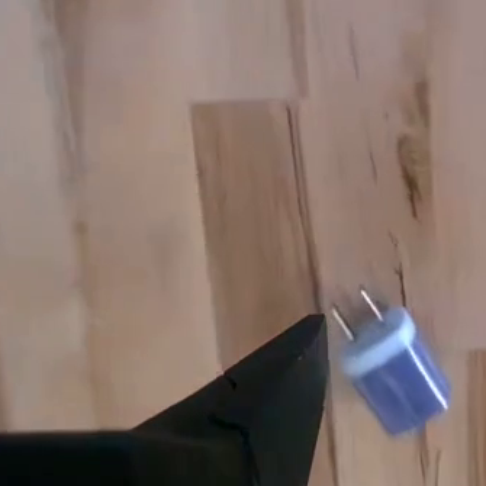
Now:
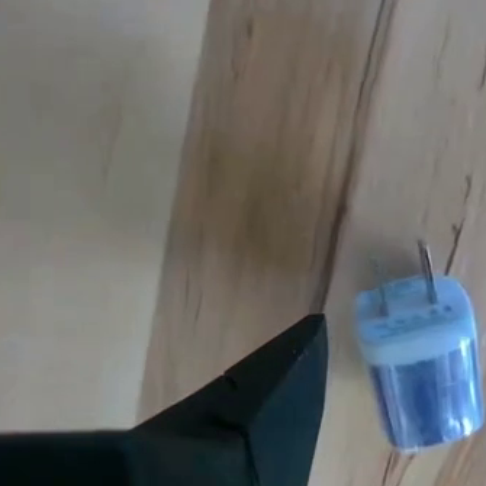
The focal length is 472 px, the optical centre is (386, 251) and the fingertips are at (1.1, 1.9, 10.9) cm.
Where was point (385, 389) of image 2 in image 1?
[366, 394]
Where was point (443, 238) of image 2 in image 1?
[391, 281]
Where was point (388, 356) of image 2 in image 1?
[361, 367]
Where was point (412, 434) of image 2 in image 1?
[395, 421]
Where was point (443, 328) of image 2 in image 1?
[388, 339]
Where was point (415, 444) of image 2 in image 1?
[400, 429]
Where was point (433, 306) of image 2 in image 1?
[381, 324]
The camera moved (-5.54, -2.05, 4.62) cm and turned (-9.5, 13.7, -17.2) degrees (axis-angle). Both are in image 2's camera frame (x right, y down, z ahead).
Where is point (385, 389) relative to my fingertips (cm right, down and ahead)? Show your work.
In image 1: (366, 394)
Lens distortion: small
With the camera's turn undone = (366, 394) rotated by (9.5, -13.7, 17.2) degrees = (223, 288)
Disparity in x = 223 − 385 = -162 px
Pixels from centre = 223 − 386 = -163 px
Depth = (focal length × move right − pixels from centre × move ahead) ÷ disparity = (472 × (-5.54) − (-163) × 4.62) ÷ (-162) = (-2614.88 − (-753.06)) ÷ (-162) = -1861.82 ÷ (-162) = 11.5 cm
Right of the camera = (x − centre x) × depth ÷ focal length = (385 − 386) × 11.5 ÷ 472 = 0.0 cm
Down from the camera = (y − centre y) × depth ÷ focal length = (389 − 251) × 11.5 ÷ 472 = 3.4 cm
Offset = (right, down, depth) − fingertips = (0.0, 3.4, 11.5) − (1.1, 1.9, 10.9) = (-1.1, 1.5, 0.6) cm
If I closed now, would that point be between the fingertips? maybe
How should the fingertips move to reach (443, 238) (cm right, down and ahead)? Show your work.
In image 1: (391, 281)
Lens distortion: small
With the camera's turn undone = (391, 281) rotated by (9.5, -13.7, 17.2) degrees = (280, 186)
Disparity in x = 280 − 443 = -163 px
Pixels from centre = 280 − 386 = -106 px
Depth = (focal length × move right − pixels from centre × move ahead) ÷ disparity = (472 × (-5.54) − (-106) × 4.62) ÷ (-163) = (-2614.88 − (-489.72)) ÷ (-163) = -2125.16 ÷ (-163) = 13.0 cm
Right of the camera = (x − centre x) × depth ÷ focal length = (443 − 386) × 13.0 ÷ 472 = 1.6 cm
Down from the camera = (y − centre y) × depth ÷ focal length = (238 − 251) × 13.0 ÷ 472 = -0.4 cm
Offset = (right, down, depth) − fingertips = (1.6, -0.4, 13.0) − (1.1, 1.9, 10.9) = (0.5, -2.3, 2.1) cm
If I closed now, would that point be between the fingertips? no
